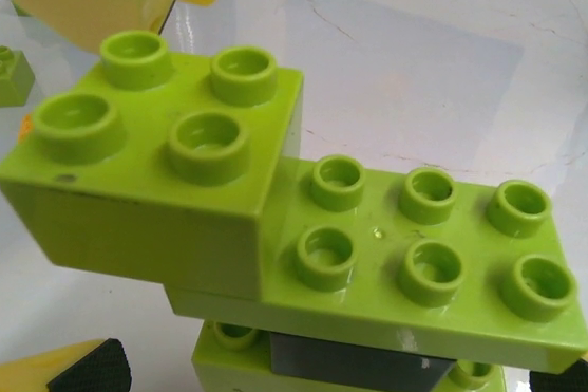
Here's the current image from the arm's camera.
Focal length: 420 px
- Splitting the picture with one vertical line so the black brick at <354, 360> and the small lime brick at <6, 72> land on different sides, which side gets the small lime brick at <6, 72>: right or left?
- left
- If the small lime brick at <6, 72> swapped spots with whatever lies at the centre of the frame, would the small lime brick at <6, 72> head right or left?
- right
- If the black brick at <354, 360> were moved to exactly where the small lime brick at <6, 72> is, would it look smaller in the photo?
- yes
- Judging sizes from this photo as if everything were the same distance away, would you underestimate or overestimate the size of the black brick at <354, 360> relative to the small lime brick at <6, 72>?
- overestimate
- After a quarter turn clockwise of the image, which of the black brick at <354, 360> or the small lime brick at <6, 72> lies closer to the left edge?
- the black brick
